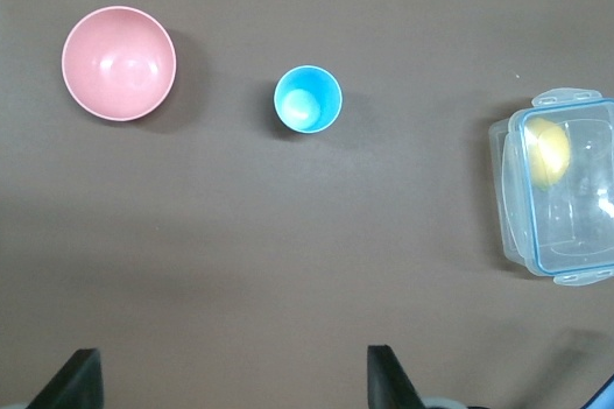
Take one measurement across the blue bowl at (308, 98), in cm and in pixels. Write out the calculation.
Real size ≈ 8.6 cm
Edge pixels: (284, 123), (331, 76)
Size in the image = √((331 − 284)² + (123 − 76)²) = 66 px
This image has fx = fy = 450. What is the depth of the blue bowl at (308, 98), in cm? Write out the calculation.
Depth = focal length × real size / size in the image = 450 × 8.6 / 66 = 58.6 cm
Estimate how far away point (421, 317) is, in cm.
60.4
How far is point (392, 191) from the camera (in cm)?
59.9
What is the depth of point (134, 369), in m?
0.594
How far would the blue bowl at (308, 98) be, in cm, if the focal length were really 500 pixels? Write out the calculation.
Depth = focal length × real size / size in the image = 500 × 8.6 / 66 = 65.2 cm
